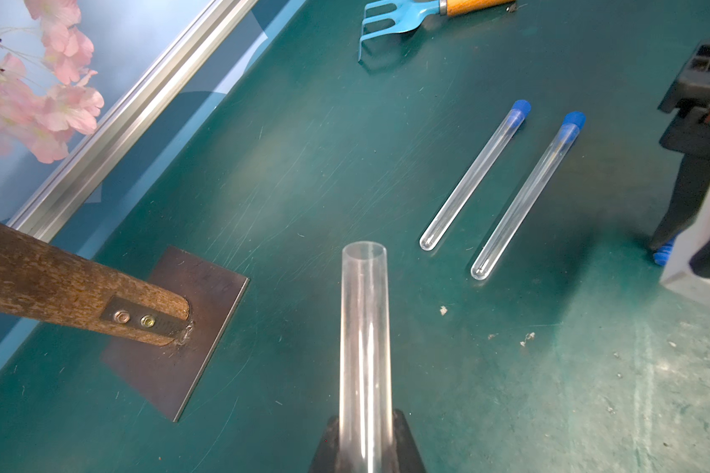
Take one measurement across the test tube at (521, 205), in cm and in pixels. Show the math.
Physical span: about 16.2 cm
Edges: (475, 279), (580, 112)
Span in pixels = sqrt((580 - 475)^2 + (279 - 112)^2) = 197 px
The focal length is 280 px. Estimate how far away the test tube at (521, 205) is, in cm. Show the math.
Distance from the camera = focal length * physical span / span in pixels = 280 * 16.2 / 197 = 23.0 cm
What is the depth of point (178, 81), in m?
0.35
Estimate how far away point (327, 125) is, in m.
0.34
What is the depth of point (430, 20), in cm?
35.3
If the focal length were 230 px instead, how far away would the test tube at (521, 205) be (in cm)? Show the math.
Distance from the camera = focal length * physical span / span in pixels = 230 * 16.2 / 197 = 18.9 cm
